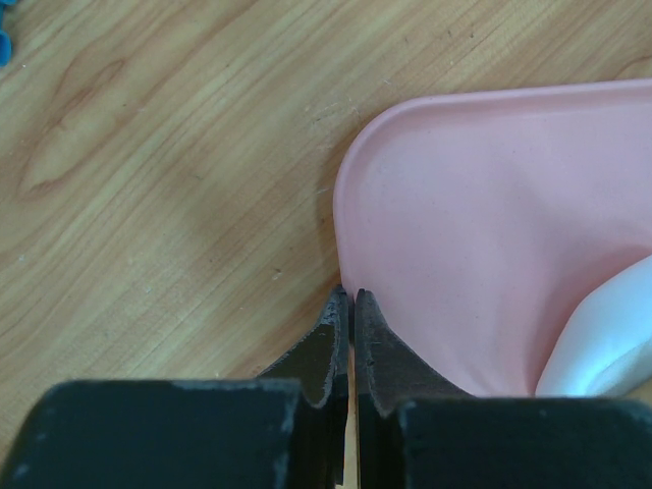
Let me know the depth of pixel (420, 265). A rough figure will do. 6 in
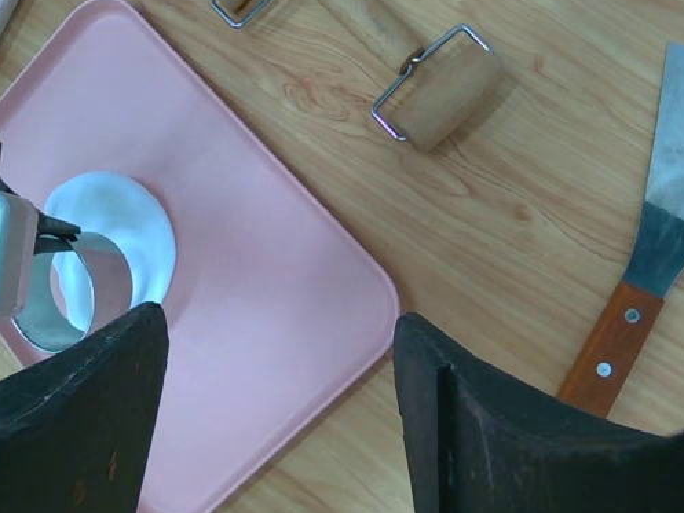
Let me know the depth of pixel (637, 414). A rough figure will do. 12 in
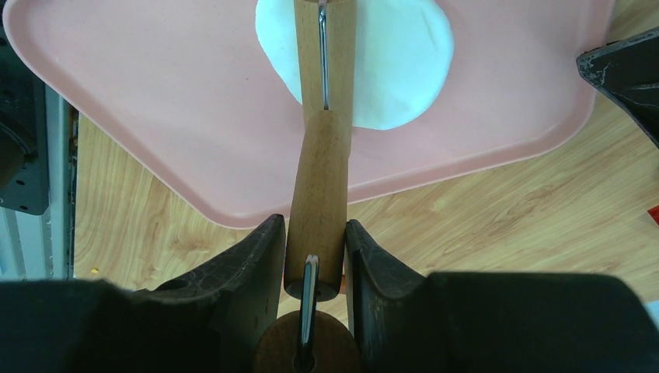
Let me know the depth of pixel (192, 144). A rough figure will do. 10 in
